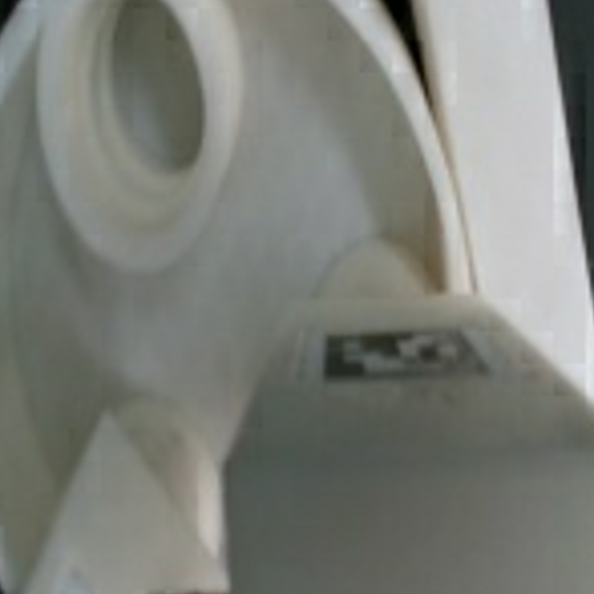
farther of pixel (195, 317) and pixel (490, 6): pixel (195, 317)
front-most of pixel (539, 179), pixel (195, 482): pixel (539, 179)
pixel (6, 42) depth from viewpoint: 4.6 in
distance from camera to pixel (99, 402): 5.9 in
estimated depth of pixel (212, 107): 5.3 in
